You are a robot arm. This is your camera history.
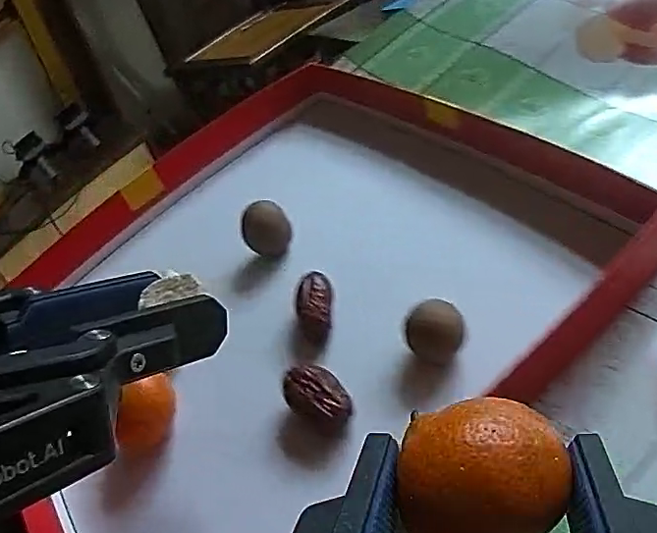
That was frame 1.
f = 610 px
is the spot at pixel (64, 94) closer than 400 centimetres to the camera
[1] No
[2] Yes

2

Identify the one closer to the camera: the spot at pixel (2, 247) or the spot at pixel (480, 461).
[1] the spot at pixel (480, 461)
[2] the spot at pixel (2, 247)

1

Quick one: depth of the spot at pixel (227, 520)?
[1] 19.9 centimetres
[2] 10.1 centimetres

1

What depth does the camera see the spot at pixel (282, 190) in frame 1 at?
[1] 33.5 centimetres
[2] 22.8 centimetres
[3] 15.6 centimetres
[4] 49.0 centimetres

1

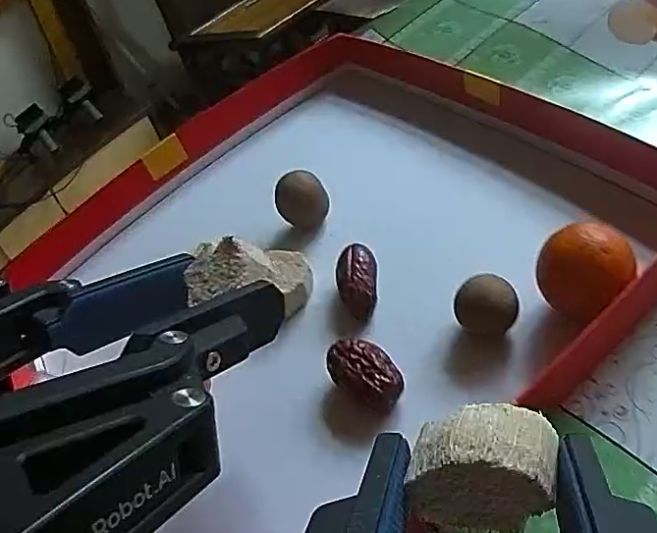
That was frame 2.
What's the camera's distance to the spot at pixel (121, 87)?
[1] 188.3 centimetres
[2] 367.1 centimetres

1

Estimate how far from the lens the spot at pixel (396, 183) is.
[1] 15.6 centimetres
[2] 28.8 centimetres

2

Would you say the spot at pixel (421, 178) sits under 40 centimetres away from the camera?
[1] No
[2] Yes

2

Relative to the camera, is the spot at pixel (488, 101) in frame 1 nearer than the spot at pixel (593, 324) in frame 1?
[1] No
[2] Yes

1

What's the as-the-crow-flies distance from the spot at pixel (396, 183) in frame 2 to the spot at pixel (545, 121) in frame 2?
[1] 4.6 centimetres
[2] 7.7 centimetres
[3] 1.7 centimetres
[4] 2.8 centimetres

2

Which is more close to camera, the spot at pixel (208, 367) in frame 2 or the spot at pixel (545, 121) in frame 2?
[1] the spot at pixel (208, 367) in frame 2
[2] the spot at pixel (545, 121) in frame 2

1

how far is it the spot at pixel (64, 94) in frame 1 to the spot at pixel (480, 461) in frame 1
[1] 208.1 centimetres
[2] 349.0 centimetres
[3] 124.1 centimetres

1

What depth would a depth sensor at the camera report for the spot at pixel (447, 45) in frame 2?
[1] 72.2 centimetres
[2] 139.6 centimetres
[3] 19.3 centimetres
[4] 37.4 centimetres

4

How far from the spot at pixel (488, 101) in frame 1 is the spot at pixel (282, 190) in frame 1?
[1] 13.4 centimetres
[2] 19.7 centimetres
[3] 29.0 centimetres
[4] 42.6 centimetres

1

